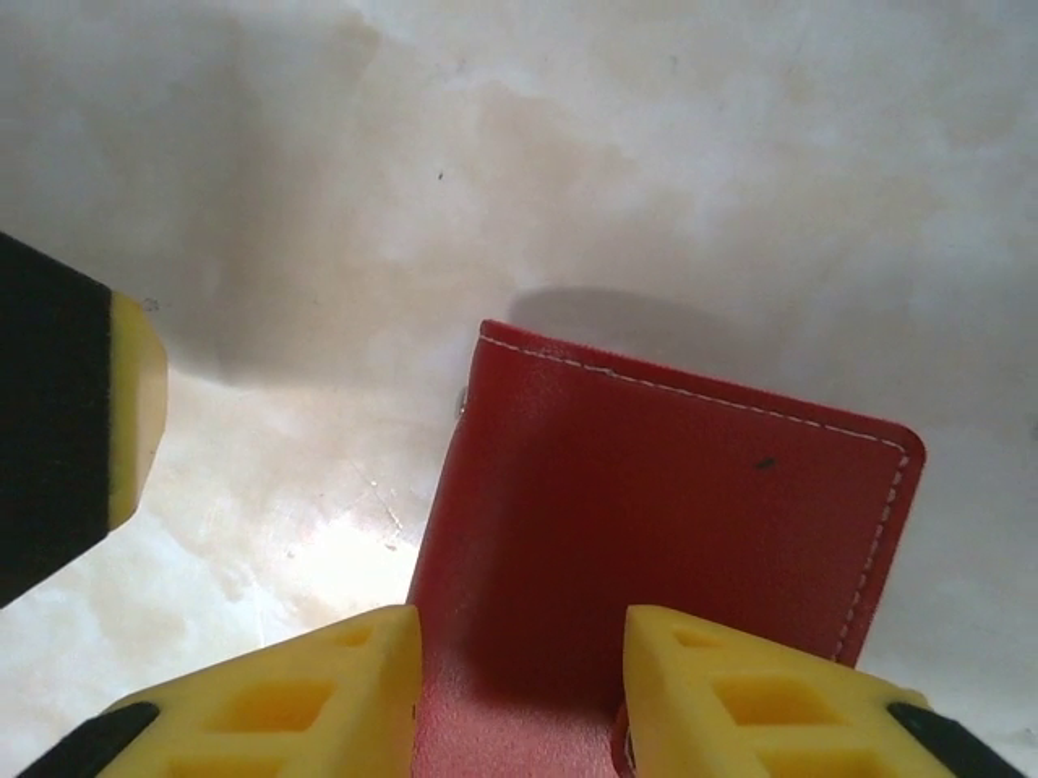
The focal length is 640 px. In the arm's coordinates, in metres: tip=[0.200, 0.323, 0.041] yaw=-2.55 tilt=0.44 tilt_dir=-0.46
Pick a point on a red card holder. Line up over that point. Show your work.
Red card holder: pixel (610, 482)
Spot straight below the gripper: (537, 610)
Gap right in the image ≈ 0.012 m
Gap up in the image ≈ 0.021 m
Image right, in the arm's axes = (cos(yaw), sin(yaw)) = (cos(-2.55), sin(-2.55)) = (-0.830, -0.558)
Image up, in the arm's axes = (-sin(yaw), cos(yaw)) = (0.558, -0.830)
Move = gap right * image right + gap up * image up = 0.012 * (-0.830, -0.558) + 0.021 * (0.558, -0.830) = (0.002, -0.024) m
New position = tip + move = (0.200, 0.323) + (0.002, -0.024) = (0.202, 0.299) m
Distance to move = sqrt(0.002^2 + (-0.024)^2) = 0.024 m
Already lined up (within 0.02 m)? 0.024 >= 0.02, so no
